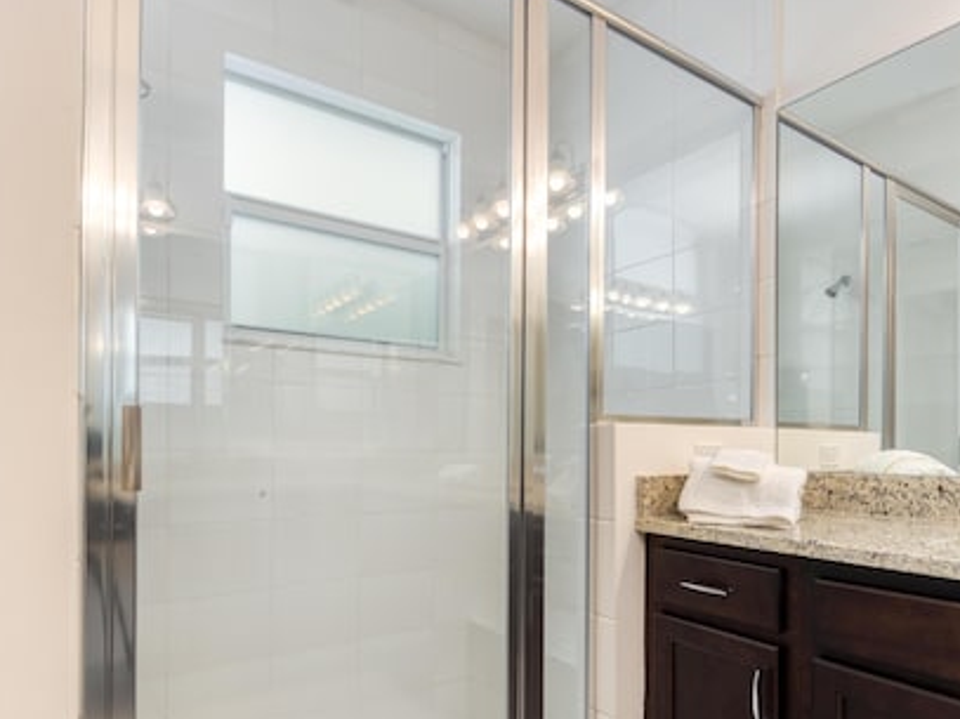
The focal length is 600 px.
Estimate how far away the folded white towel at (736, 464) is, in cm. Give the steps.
Opposite edges: (708, 462), (772, 464)
Actual size ≈ 15.1 cm
Size in pixels = sqrt((772 - 708)^2 + (464 - 462)^2) = 64 px
Depth = focal length * actual size / size in pixels = 600 * 15.1 / 64 = 141.6 cm
